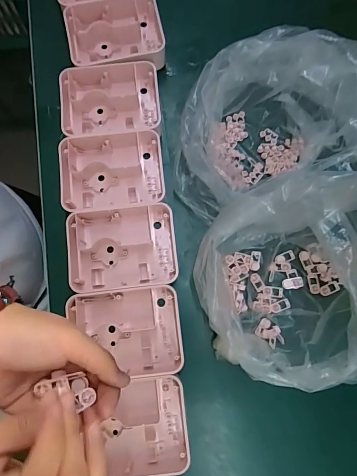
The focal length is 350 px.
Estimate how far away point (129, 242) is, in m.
0.41
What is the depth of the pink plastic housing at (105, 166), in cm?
45.1
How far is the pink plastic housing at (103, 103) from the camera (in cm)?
47.2
